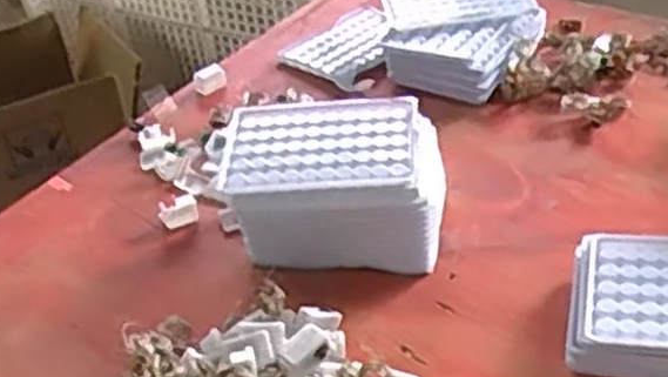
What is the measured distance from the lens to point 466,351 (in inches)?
21.17

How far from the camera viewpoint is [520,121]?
2.397 ft

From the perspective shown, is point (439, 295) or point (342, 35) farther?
point (342, 35)

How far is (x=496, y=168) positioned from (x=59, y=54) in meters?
1.051

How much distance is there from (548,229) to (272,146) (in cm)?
20.1

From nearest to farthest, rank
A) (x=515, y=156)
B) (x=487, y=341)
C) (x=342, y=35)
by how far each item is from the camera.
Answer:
(x=487, y=341), (x=515, y=156), (x=342, y=35)

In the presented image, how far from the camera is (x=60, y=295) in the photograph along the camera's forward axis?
612 mm

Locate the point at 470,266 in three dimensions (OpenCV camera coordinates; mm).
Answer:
(92, 53, 599)

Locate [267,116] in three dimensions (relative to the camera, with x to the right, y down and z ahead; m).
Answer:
(-0.047, -0.050, 0.643)

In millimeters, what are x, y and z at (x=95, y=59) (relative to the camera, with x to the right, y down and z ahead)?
(-395, -212, 1523)

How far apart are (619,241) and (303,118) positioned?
0.757 feet

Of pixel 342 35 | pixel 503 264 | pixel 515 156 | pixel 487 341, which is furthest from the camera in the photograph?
pixel 342 35

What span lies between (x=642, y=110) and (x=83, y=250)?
0.447m

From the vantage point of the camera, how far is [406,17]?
31.53 inches

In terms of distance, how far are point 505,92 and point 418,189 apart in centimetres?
21.8

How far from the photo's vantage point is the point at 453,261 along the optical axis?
23.73 inches

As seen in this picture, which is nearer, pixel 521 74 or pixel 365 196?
pixel 365 196

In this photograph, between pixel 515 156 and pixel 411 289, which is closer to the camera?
pixel 411 289

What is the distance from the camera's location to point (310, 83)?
82.0 cm

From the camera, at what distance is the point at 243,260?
63.8cm

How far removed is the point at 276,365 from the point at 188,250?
7.03 inches

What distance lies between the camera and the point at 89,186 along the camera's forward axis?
0.715 m

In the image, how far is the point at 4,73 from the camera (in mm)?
1495
